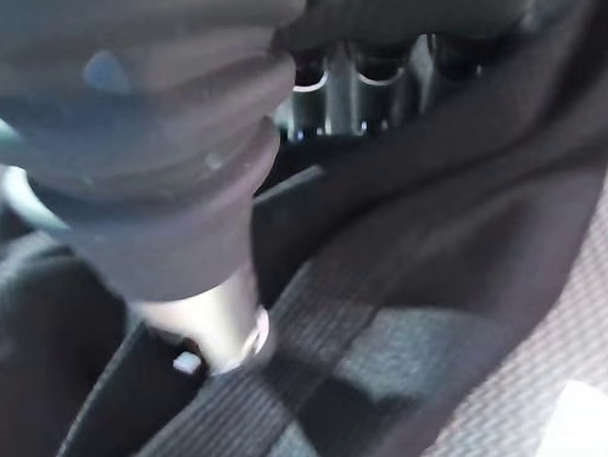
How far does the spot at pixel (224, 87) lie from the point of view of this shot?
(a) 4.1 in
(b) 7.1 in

(a) 4.1 in

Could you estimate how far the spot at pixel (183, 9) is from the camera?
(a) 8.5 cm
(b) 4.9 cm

(a) 8.5 cm

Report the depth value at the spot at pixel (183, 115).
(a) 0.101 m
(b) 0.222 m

(a) 0.101 m

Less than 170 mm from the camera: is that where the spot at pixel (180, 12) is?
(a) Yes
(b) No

(a) Yes

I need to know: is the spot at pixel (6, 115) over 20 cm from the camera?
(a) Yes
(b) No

(b) No

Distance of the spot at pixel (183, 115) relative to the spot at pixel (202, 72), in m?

0.011 m

